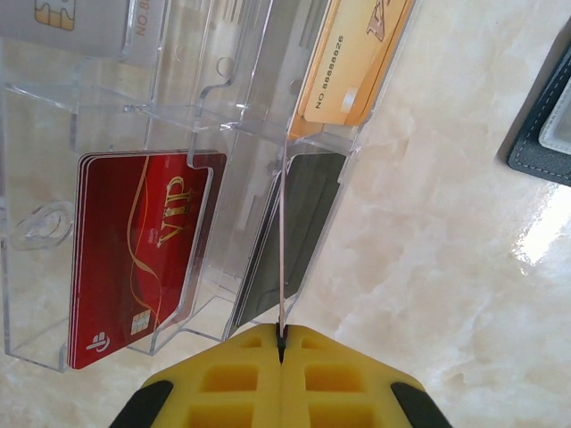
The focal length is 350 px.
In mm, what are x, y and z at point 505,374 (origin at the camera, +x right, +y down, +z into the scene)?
(131, 92, 201)

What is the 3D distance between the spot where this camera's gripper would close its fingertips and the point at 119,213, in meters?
0.07

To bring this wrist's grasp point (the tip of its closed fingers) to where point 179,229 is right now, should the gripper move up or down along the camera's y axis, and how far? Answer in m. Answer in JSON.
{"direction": "up", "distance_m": 0.029}

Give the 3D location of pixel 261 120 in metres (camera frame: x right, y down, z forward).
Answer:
(-0.009, -0.049, 0.178)

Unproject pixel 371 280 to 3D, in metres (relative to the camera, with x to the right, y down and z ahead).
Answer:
(0.052, 0.036, 0.197)

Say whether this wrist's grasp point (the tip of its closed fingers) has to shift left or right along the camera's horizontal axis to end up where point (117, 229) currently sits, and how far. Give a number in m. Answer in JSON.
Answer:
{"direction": "left", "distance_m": 0.054}

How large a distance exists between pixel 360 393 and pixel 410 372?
7.05 inches

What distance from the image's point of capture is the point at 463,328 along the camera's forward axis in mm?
196

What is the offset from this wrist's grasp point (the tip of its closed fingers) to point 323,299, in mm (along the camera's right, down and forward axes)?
(25, 14, 114)

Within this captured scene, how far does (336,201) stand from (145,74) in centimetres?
12.0

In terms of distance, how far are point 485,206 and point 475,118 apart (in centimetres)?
4.3

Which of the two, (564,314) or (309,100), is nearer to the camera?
(309,100)

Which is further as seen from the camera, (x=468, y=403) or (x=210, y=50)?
(x=468, y=403)

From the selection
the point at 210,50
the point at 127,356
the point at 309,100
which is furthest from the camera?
the point at 127,356

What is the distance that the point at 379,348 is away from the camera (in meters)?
0.21

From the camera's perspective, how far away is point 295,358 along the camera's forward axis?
72mm

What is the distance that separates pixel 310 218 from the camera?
16.5 cm

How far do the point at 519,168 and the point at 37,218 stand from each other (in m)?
0.28

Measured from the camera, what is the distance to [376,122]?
167mm

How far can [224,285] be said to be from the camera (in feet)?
0.72

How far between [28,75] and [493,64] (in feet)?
0.78

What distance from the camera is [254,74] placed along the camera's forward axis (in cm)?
17.0

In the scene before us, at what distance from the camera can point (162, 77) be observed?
180 mm

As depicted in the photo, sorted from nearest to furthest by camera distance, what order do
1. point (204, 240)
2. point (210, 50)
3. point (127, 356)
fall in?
point (204, 240) → point (210, 50) → point (127, 356)

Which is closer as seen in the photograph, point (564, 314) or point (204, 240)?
point (204, 240)

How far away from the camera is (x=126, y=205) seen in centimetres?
11.2

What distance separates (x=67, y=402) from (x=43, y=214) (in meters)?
0.18
